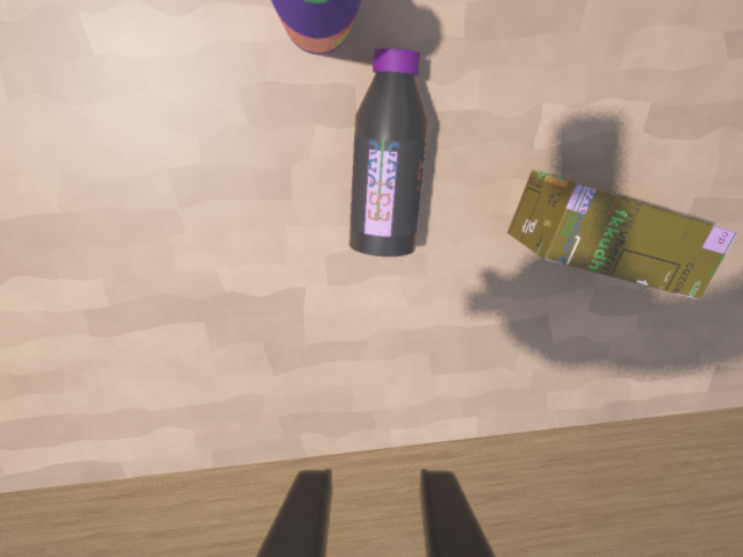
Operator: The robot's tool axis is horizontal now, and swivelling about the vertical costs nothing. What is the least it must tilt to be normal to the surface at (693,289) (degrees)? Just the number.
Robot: 90
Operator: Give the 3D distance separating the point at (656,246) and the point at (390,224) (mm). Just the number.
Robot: 185
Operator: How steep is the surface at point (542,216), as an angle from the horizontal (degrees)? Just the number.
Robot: 90
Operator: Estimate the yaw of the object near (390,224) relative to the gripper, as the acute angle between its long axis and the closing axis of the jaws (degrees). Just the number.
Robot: 86
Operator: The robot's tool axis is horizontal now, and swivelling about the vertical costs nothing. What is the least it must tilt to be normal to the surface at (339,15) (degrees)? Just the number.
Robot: 18
